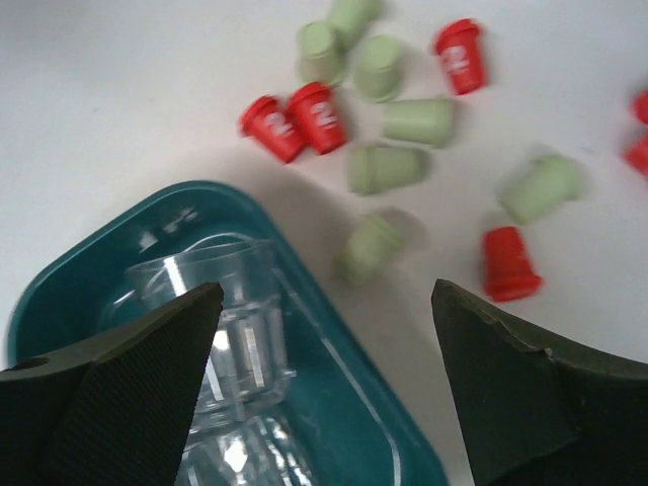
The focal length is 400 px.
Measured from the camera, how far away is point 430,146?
281 millimetres

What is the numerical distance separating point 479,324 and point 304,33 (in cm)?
23.9

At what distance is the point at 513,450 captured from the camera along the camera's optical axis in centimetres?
8.6

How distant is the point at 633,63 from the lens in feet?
0.966

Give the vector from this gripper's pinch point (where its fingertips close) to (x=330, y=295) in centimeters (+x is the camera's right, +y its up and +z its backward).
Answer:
(0.8, -1.6, -12.4)

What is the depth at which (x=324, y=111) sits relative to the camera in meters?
0.269

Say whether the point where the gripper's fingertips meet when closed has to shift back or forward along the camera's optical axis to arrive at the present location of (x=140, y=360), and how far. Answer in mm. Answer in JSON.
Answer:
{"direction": "back", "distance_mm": 59}

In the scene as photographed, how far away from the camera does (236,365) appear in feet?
0.677

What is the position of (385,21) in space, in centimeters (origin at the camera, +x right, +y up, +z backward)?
(4.6, 17.6, -31.1)

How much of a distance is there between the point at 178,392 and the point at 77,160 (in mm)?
265

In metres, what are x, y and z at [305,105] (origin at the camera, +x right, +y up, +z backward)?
(-0.015, 0.094, -0.269)

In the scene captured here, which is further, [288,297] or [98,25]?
[98,25]

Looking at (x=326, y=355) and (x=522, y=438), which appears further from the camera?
(x=326, y=355)

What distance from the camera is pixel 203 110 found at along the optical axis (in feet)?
0.999

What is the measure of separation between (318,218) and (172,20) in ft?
0.680

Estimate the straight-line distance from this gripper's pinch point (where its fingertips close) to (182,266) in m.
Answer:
0.091

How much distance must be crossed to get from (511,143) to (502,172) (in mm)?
24

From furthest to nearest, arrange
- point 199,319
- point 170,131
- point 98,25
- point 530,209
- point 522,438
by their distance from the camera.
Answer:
point 98,25 → point 170,131 → point 530,209 → point 199,319 → point 522,438

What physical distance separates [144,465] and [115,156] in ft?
0.882

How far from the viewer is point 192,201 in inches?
9.35

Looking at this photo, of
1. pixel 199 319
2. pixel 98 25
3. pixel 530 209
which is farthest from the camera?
pixel 98 25

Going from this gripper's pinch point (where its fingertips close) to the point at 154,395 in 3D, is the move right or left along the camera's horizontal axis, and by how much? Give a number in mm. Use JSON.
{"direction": "left", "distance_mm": 37}

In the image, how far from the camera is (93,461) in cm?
7.4

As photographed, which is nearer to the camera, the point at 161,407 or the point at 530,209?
the point at 161,407

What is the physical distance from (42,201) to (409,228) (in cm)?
27.5

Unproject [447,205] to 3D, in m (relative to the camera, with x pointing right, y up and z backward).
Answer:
(0.085, 0.028, -0.281)

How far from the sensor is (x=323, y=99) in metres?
0.270
